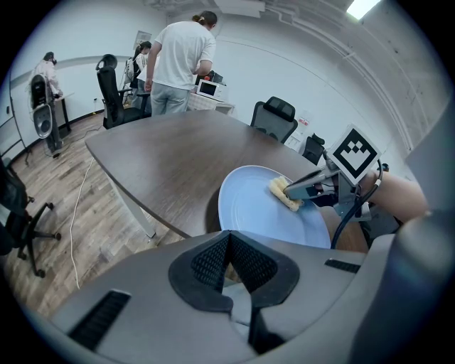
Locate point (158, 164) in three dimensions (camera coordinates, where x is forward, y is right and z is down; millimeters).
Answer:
(195, -141, -33)

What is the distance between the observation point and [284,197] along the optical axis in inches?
8.86

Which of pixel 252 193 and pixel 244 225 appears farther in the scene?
pixel 252 193

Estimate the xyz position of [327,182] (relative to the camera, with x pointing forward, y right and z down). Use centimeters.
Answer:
(14.8, 17.3, 0.3)

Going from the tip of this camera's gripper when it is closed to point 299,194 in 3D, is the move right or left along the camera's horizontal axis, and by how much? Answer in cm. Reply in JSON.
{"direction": "right", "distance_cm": 13.9}

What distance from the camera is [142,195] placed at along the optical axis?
0.14m

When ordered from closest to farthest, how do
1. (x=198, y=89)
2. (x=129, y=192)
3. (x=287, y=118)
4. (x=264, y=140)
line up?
1. (x=129, y=192)
2. (x=264, y=140)
3. (x=287, y=118)
4. (x=198, y=89)

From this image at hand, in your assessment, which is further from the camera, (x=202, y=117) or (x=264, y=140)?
(x=264, y=140)

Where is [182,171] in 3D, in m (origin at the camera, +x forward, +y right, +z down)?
(0.209, -0.092, -0.020)

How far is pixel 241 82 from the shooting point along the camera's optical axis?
203.9 centimetres

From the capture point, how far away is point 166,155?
0.718 ft

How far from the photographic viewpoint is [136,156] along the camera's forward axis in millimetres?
184

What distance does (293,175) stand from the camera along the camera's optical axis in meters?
0.40

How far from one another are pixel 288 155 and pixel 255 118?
2.880 feet

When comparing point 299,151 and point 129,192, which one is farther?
point 299,151

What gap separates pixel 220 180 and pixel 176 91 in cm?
104.0

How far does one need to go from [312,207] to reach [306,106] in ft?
9.55

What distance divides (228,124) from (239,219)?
551 millimetres

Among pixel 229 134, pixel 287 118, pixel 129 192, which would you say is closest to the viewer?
pixel 129 192

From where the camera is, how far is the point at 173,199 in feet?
0.53

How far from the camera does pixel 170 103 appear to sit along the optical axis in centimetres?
81.4

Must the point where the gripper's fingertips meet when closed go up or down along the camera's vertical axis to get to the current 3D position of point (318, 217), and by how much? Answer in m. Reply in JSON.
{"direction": "down", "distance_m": 0.036}

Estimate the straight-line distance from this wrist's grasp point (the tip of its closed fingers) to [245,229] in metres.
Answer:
0.06

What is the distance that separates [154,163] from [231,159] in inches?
7.69

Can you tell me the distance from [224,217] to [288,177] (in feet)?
1.09

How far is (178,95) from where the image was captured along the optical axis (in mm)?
770

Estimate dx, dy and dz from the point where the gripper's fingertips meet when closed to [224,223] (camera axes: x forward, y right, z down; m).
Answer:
(0.025, -0.013, 0.002)
